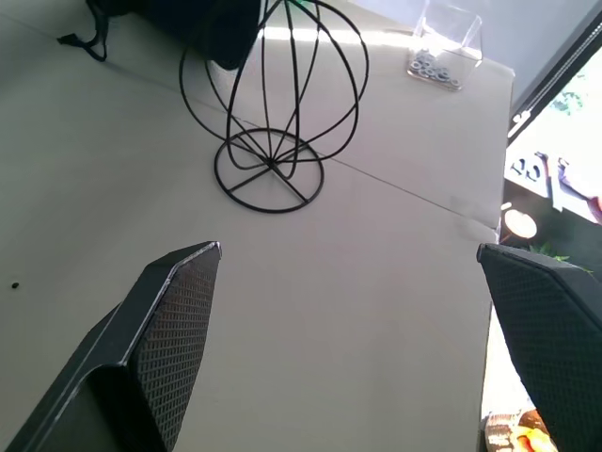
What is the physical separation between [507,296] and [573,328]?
2.3 cm

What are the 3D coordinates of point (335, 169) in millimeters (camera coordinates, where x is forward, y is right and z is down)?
(429, 45, -64)

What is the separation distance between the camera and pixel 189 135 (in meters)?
0.410

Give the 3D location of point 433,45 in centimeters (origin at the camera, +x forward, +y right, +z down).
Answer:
(61.9, 23.1, -30.3)

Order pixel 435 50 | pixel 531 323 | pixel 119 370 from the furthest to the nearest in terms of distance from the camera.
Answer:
pixel 435 50 → pixel 531 323 → pixel 119 370

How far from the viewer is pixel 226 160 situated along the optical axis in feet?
1.318

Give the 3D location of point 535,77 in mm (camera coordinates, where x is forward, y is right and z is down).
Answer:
(942, 616, -381)

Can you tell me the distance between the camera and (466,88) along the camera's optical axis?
0.595m

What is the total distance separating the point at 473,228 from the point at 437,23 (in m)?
0.428

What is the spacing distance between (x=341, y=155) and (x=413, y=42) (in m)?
0.329

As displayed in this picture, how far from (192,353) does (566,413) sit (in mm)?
74

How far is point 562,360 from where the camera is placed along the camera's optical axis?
69 mm

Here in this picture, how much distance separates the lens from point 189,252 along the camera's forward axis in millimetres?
87

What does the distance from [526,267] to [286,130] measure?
0.357 meters

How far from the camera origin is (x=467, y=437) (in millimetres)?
293

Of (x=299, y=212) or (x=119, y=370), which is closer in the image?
(x=119, y=370)

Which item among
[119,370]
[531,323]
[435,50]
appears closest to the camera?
[119,370]

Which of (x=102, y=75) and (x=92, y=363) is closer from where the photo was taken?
(x=92, y=363)

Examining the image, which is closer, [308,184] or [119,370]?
[119,370]

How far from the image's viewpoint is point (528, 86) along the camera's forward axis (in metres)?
0.962

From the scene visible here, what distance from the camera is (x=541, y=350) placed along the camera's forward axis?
7.5 centimetres

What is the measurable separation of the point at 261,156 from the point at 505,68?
544mm

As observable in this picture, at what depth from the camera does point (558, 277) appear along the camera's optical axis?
71mm
